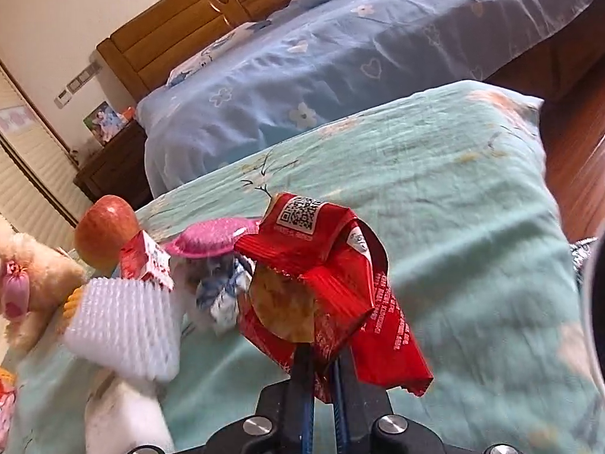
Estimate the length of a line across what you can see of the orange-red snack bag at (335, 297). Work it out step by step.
True span ≈ 5.0 cm
Edges: (323, 364), (352, 211)
Span in the image = √((352 - 323)² + (364 - 211)²) = 156 px
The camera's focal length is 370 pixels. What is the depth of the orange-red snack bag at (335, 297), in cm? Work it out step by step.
Distance = focal length × true span / span in the image = 370 × 5.0 / 156 = 11.9 cm
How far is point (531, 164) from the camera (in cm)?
20.4
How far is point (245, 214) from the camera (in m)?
0.321
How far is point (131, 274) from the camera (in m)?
0.261
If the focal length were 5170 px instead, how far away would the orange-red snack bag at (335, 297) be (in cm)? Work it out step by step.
Distance = focal length × true span / span in the image = 5170 × 5.0 / 156 = 165.7 cm
